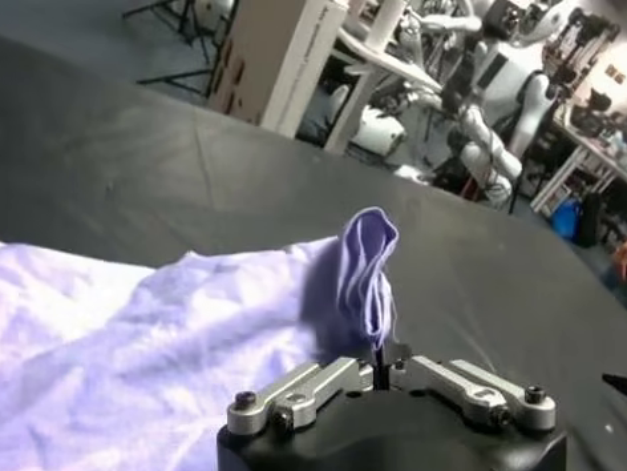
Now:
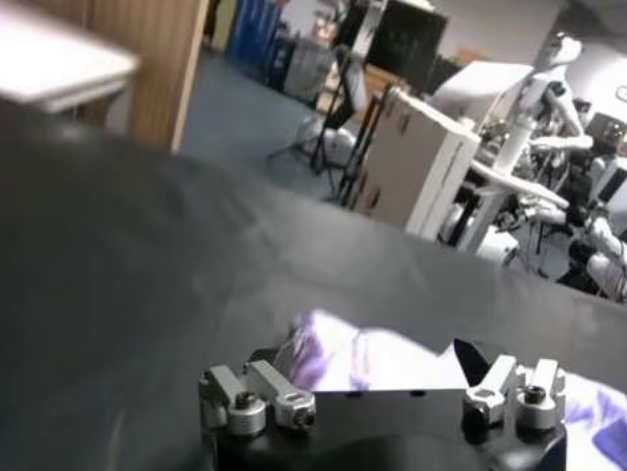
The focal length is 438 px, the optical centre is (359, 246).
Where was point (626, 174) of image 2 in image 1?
[504, 61]
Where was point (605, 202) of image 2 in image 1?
[481, 89]
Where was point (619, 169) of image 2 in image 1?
[499, 55]
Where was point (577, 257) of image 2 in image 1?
[453, 145]
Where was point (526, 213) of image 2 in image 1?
[409, 98]
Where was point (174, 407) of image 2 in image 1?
out of view
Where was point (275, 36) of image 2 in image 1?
out of view
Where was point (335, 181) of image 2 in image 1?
[209, 53]
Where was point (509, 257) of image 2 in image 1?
[395, 143]
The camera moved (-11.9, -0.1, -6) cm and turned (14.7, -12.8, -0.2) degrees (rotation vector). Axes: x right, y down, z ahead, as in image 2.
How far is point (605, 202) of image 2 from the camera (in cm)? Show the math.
Match in image 1: (481, 89)
Lens distortion: small
Corrected for the turn = (481, 89) rotated by (-14.7, 12.8, 0.2) degrees = (585, 200)
Shift in x = 585 − 605 = -20 px
Pixels from centre = 585 − 359 = 226 px
Depth = (focal length × move right − pixels from centre × move ahead) ÷ shift = (438 × (-11.9) − 226 × (-6)) ÷ (-20) = (-5212.2 − (-1356)) ÷ (-20) = -3856.2 ÷ (-20) = 192.8 cm
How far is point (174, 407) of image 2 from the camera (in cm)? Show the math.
Match in image 1: out of view, so can't triangulate
Estimated depth ≈ 22.8 cm
